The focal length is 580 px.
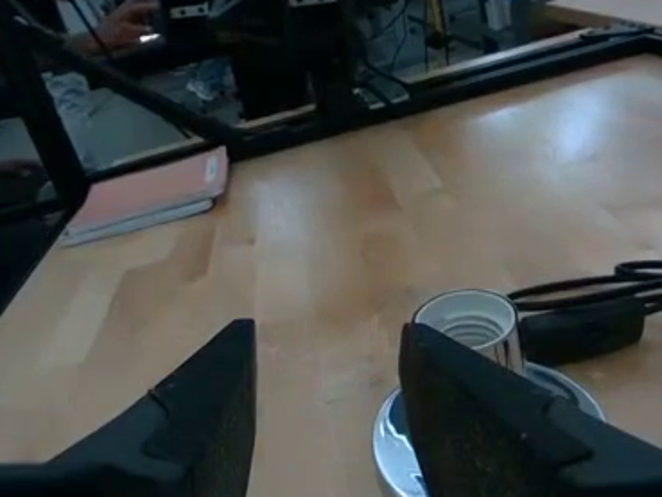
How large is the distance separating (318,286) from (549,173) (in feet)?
0.708

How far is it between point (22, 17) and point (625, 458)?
725 millimetres

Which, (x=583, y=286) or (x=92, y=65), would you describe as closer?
(x=583, y=286)

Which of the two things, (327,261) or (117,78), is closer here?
(327,261)

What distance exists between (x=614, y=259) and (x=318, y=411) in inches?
8.02

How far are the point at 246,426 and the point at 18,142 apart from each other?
791 millimetres

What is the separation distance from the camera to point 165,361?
1.249ft

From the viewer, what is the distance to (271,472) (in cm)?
28.3

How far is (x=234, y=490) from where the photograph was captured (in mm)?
83

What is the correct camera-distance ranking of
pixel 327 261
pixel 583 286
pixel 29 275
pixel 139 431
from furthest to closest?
pixel 29 275, pixel 327 261, pixel 583 286, pixel 139 431

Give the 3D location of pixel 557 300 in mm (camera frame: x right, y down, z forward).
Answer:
(118, 27, 322)

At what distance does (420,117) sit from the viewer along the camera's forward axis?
0.687 meters

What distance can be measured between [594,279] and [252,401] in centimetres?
30.3

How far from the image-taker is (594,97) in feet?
2.013

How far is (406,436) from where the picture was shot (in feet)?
0.870

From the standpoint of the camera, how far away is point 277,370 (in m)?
0.350

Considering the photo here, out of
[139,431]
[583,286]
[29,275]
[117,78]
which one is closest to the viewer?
[139,431]

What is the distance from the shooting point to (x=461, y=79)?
2.321ft

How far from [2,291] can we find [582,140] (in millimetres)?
548

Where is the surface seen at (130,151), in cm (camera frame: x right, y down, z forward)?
(-26.3, -12.7, 73.9)

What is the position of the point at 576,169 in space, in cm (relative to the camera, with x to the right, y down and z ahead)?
(19.4, -6.3, 48.5)

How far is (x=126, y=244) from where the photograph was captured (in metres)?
0.566

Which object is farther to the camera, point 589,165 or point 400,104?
point 400,104
